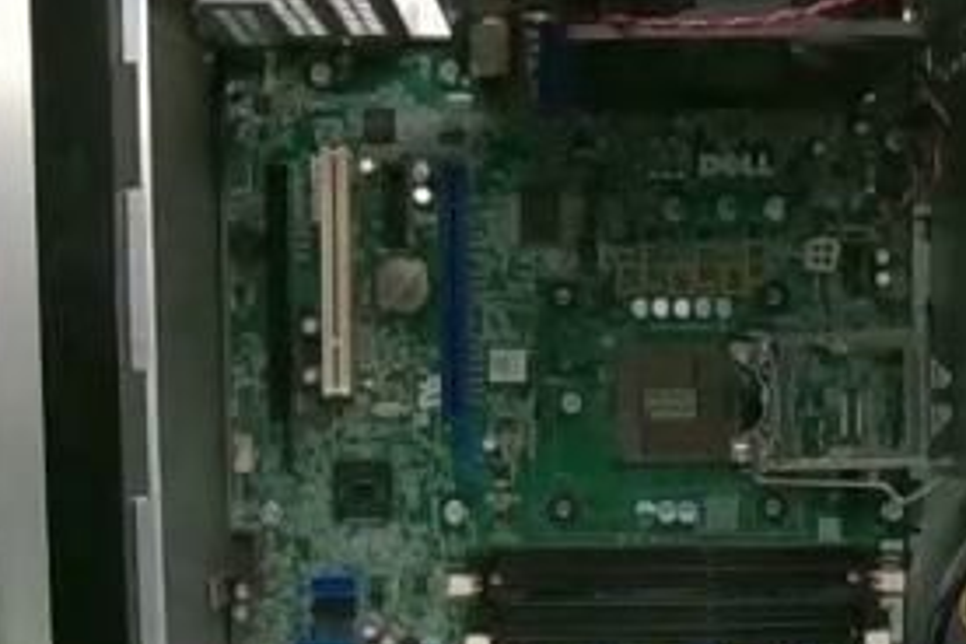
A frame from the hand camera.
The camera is 512 mm above the table.
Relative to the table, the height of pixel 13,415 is 0 mm.
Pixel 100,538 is 172 mm above the table.
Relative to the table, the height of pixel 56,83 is 173 mm.
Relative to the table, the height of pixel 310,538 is 18 mm.
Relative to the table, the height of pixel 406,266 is 24 mm.
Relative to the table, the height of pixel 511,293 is 18 mm.
